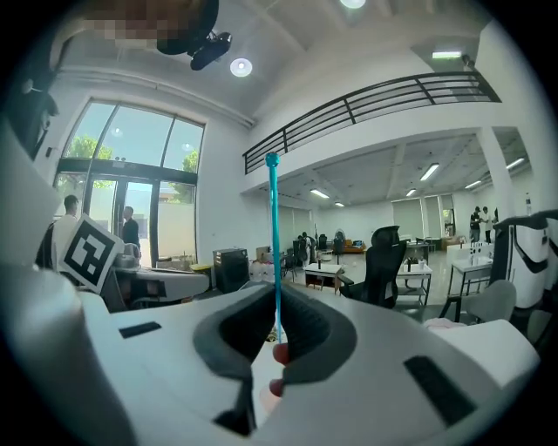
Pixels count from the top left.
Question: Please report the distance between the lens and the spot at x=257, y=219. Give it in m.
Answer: It's about 3.954 metres away.

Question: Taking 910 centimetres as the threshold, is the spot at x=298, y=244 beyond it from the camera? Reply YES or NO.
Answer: NO

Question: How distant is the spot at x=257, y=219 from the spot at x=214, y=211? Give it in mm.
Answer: It's about 1321 millimetres.

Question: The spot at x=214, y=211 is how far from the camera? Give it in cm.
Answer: Roughly 301.0 centimetres from the viewpoint.

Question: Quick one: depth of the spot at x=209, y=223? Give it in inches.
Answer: Somewhere near 114.3 inches.

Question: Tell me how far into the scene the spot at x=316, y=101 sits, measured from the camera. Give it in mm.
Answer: The spot at x=316, y=101 sits about 2260 millimetres away.

